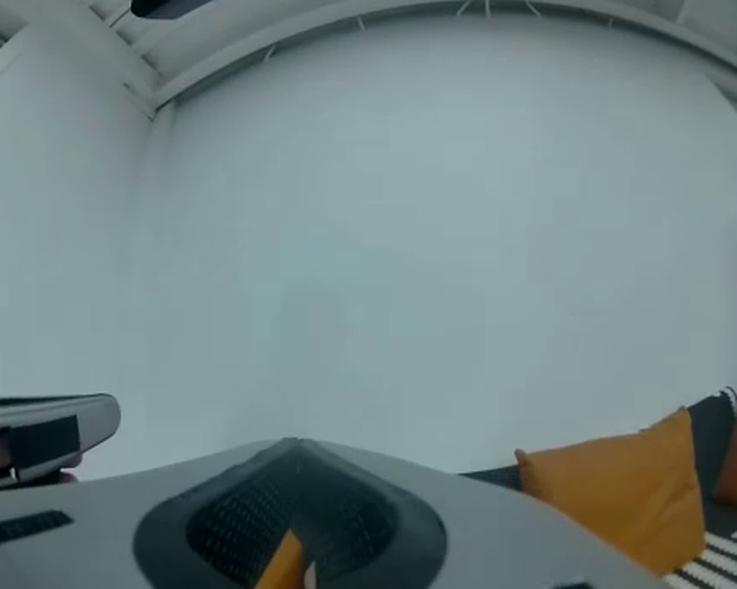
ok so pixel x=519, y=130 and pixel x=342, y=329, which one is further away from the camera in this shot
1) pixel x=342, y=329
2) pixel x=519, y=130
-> 2) pixel x=519, y=130
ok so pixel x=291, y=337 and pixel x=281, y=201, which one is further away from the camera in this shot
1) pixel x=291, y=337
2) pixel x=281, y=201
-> 2) pixel x=281, y=201
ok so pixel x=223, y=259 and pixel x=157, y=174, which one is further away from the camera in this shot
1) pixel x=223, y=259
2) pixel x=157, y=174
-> 2) pixel x=157, y=174
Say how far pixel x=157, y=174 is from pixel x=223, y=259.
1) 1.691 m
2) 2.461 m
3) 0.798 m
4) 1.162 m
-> 3) 0.798 m
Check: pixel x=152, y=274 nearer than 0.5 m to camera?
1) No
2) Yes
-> 1) No
